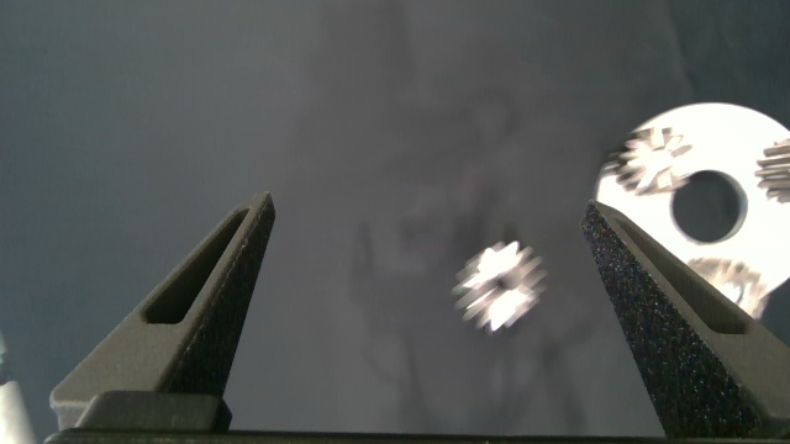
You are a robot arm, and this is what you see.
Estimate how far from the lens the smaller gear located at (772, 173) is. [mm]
267mm, roughly.
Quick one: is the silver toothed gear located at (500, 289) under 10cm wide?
Yep
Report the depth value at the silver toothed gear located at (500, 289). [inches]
The camera is 11.7in from the silver toothed gear located at (500, 289).
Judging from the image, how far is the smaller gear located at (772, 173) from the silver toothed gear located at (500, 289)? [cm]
Approximately 19.6cm.
